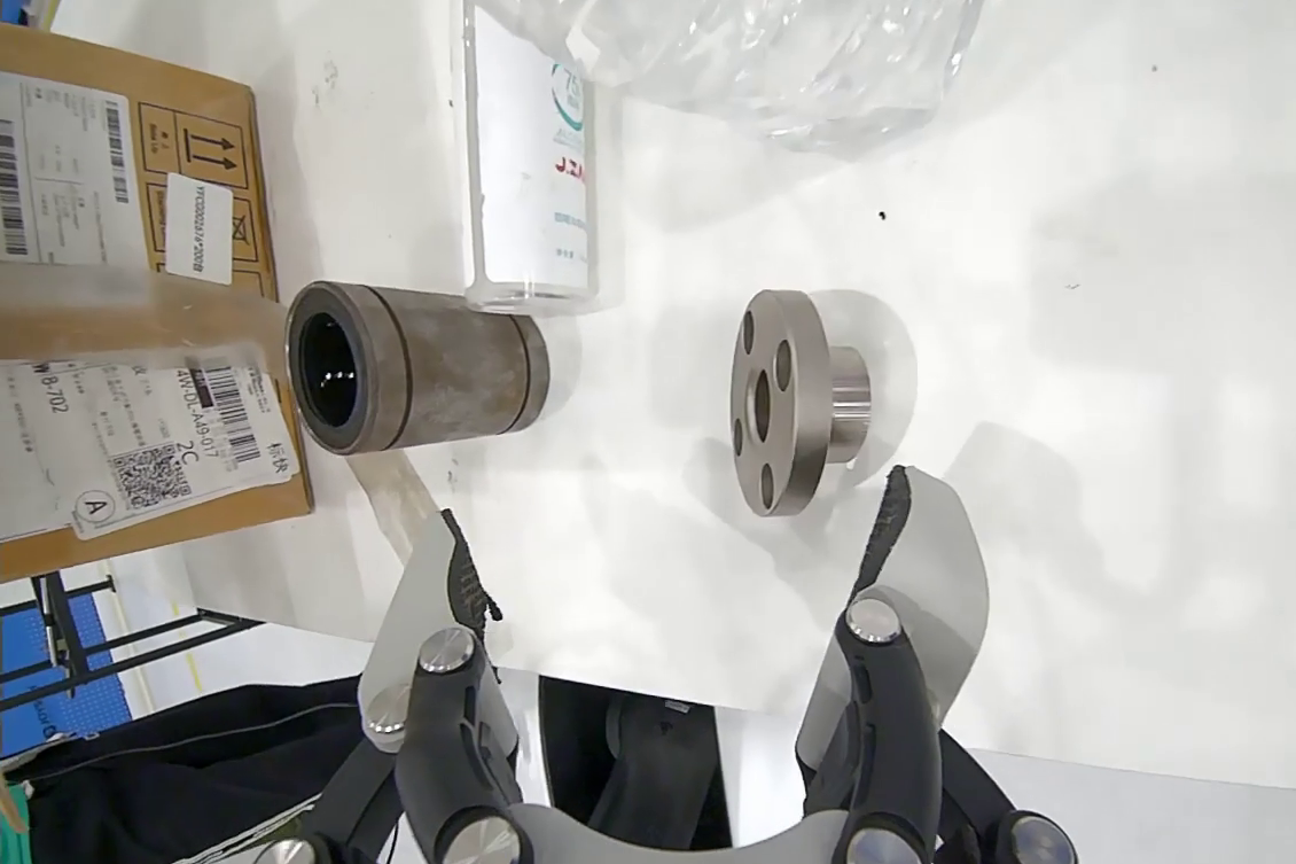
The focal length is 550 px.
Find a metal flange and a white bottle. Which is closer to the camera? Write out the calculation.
Metal flange: pixel (791, 403), depth ≈ 11.8 cm
White bottle: pixel (539, 185), depth ≈ 16.2 cm
Comparison: 11.8 < 16.2
Closer to the camera: metal flange
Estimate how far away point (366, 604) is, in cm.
32.2
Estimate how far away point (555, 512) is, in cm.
22.1
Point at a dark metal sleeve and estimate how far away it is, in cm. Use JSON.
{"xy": [412, 363], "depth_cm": 16.2}
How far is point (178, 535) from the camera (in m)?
0.275
